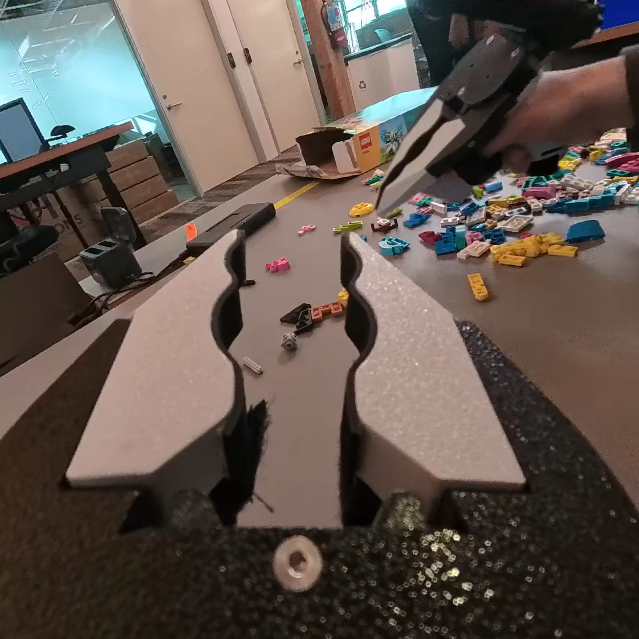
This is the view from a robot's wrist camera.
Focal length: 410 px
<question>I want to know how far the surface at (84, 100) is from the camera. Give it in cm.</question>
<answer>It's about 329 centimeters away.</answer>
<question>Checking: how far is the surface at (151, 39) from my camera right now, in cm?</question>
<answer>It's about 352 centimeters away.</answer>
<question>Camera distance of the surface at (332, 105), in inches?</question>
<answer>Somewhere near 143 inches.</answer>
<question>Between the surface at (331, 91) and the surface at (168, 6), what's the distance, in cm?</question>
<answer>Roughly 179 centimeters in a straight line.</answer>
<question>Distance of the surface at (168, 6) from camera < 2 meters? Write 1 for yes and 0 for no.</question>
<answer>0</answer>
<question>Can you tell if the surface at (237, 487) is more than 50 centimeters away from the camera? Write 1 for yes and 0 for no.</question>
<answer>0</answer>
